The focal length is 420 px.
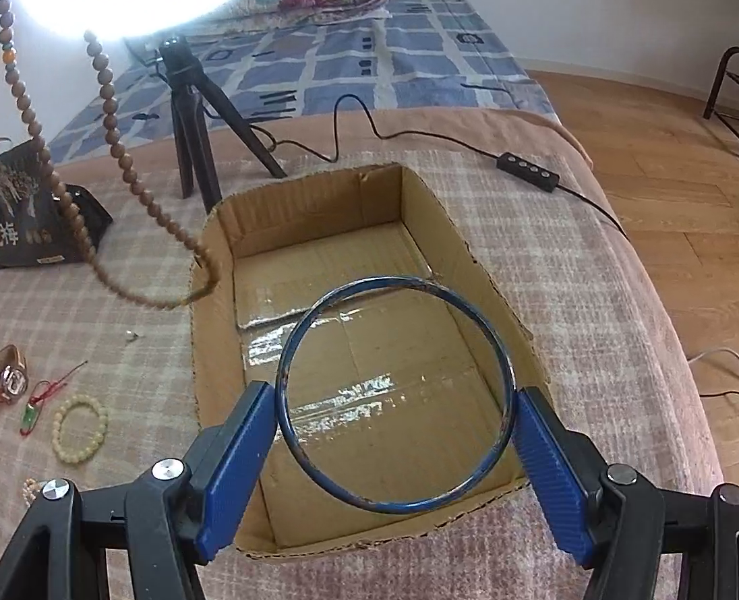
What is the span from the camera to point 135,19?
0.219 m

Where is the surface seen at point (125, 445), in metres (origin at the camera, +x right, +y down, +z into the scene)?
(-0.178, 0.107, 0.250)

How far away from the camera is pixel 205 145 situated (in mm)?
317

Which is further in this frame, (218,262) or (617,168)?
(617,168)

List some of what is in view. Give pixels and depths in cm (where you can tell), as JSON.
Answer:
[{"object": "cream bead bracelet", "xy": [81, 428]}, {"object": "cardboard box", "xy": [448, 229], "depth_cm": 27.6}, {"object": "red-cord charm", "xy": [40, 398]}, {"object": "blue bangle", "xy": [396, 398]}, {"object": "watch", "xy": [7, 381]}, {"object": "bead necklace", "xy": [114, 135]}]

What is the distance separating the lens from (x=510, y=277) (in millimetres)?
316

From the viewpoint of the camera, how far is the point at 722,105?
1241 mm

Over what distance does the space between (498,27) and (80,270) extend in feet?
5.185

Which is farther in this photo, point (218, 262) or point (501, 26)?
point (501, 26)

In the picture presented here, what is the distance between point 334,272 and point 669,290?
73.5 centimetres

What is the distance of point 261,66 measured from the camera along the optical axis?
0.724 metres

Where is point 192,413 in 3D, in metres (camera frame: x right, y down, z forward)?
(-0.124, 0.080, 0.265)

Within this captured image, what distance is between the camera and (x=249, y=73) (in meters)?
0.701

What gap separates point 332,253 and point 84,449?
10.26 inches

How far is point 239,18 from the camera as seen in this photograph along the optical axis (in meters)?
0.870

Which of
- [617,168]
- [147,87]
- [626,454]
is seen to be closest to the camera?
[626,454]

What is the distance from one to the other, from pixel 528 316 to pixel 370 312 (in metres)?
0.117

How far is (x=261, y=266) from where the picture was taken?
0.339m
